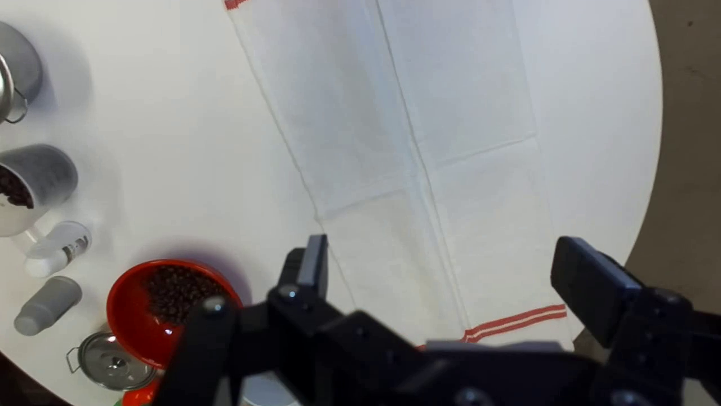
**If I'm looking through this camera, how far away is the spot at pixel [112, 43]?
(A) 428 mm
(B) 305 mm**
A

**If I'm looking through this camera, how far away is the spot at pixel [294, 288]?
(A) 208 mm
(B) 114 mm
(C) 378 mm
(D) 688 mm**
B

**If I'm looking through this camera, how far away is the spot at pixel [545, 133]?
(A) 331 mm
(B) 477 mm**
B

**If I'm looking through this camera, how far away is the spot at pixel [684, 79]?
(A) 340 mm
(B) 1166 mm
(C) 773 mm
(D) 513 mm**
B

**If I'm looking through this camera, how far away is the spot at pixel [597, 106]?
(A) 468 mm
(B) 680 mm**
A

**If I'm looking through this camera, how far away is the spot at pixel [413, 141]?
(A) 475 mm
(B) 1529 mm
(C) 852 mm
(D) 2745 mm**
A

**What's the camera's distance to the spot at pixel [246, 322]?
(A) 108 mm
(B) 189 mm
(C) 61 mm
(D) 35 mm**
A

**How far is it from the spot at pixel [597, 106] over to the spot at pixel [413, 141]?
(A) 28 mm
(B) 211 mm
(C) 108 mm
(D) 55 mm**
B

